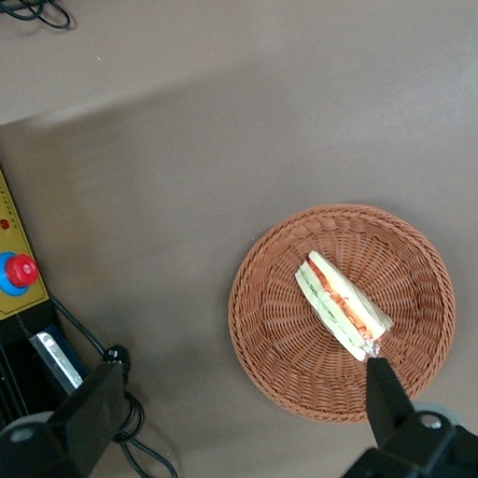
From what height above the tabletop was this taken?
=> 22.8 inches
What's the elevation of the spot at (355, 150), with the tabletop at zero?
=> 0.0 inches
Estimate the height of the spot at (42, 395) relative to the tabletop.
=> 4.0 inches
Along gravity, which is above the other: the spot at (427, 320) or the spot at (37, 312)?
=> the spot at (37, 312)
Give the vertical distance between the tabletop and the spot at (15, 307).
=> 3.4 inches
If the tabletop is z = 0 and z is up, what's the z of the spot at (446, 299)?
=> 2.2 inches
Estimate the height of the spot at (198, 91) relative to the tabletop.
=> 0.0 inches
